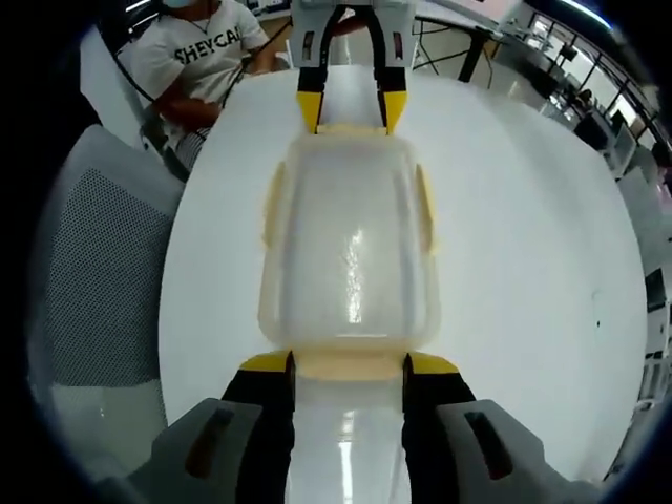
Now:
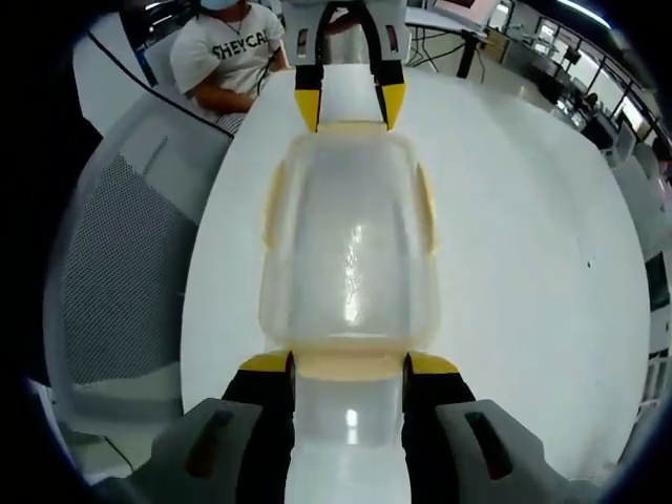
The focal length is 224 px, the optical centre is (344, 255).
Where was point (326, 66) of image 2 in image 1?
hidden
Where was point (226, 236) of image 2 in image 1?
[186, 341]
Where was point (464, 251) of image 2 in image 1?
[473, 360]
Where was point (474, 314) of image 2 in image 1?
hidden
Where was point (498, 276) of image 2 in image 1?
[505, 378]
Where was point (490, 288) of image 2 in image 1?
[494, 393]
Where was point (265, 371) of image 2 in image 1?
on the gripper
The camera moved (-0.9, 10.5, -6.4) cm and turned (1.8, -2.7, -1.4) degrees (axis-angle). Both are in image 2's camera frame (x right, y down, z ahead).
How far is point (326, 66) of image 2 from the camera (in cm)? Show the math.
Match in image 1: hidden, so can't triangulate
Estimated depth: about 38.3 cm
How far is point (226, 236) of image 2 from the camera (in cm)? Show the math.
Match in image 1: (186, 341)
Lens distortion: too large to triangulate
Estimated depth: about 23.0 cm
